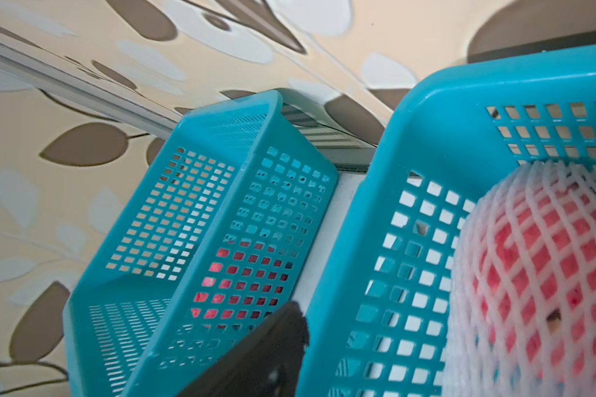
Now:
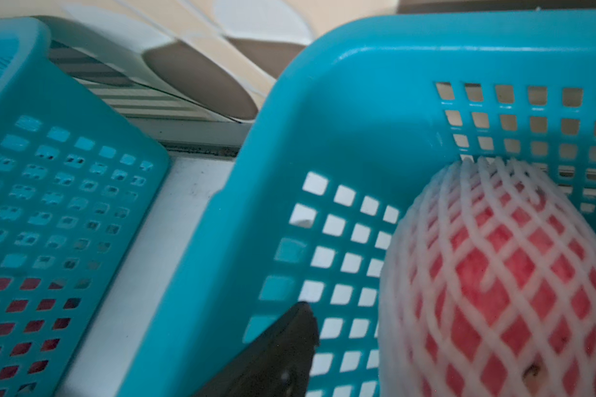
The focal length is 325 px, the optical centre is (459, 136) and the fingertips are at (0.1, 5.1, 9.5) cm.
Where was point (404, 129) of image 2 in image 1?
[475, 142]
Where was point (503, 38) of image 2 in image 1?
[524, 73]
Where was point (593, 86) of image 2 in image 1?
[590, 100]
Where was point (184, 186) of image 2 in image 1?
[346, 193]
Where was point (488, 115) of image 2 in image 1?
[526, 128]
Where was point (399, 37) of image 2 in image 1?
[461, 80]
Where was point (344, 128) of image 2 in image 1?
[434, 144]
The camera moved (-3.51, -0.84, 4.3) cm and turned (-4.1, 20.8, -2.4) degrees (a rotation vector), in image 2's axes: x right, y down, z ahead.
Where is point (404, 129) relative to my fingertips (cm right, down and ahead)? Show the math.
Same point in image 1: (475, 142)
Lens distortion: small
With the camera's turn undone = (475, 142) rotated by (4.1, -20.8, 2.4) degrees = (354, 116)
Parallax in x = 354 - 404 = -50 px
Pixels from centre = 354 - 459 = -105 px
Depth = (focal length × move right - pixels from centre × move ahead) / parallax = (325 × (-3.51) - (-105) × 4.3) / (-50) = (-1140.75 - (-451.5)) / (-50) = -689.25 / (-50) = 13.8 cm
Right of the camera = (x - centre x) × depth / focal length = (404 - 459) × 13.8 / 325 = -2.3 cm
Down from the camera = (y - centre y) × depth / focal length = (129 - 136) × 13.8 / 325 = -0.3 cm
Offset = (right, down, depth) - fingertips = (-2.3, -0.3, 13.8) - (0.1, 5.1, 9.5) = (-2.4, -5.4, 4.3) cm
Between the fingers? no
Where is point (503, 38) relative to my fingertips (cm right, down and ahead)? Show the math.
Same point in image 1: (524, 73)
Lens distortion: small
With the camera's turn undone = (524, 73) rotated by (4.1, -20.8, 2.4) degrees = (408, 49)
Parallax in x = 408 - 503 = -95 px
Pixels from centre = 408 - 459 = -51 px
Depth = (focal length × move right - pixels from centre × move ahead) / parallax = (325 × (-3.51) - (-51) × 4.3) / (-95) = (-1140.75 - (-219.3)) / (-95) = -921.45 / (-95) = 9.7 cm
Right of the camera ≈ 1.3 cm
Down from the camera ≈ -2.7 cm
Offset = (right, down, depth) - fingertips = (1.3, -2.7, 9.7) - (0.1, 5.1, 9.5) = (1.2, -7.8, 0.2) cm
Between the fingers? no
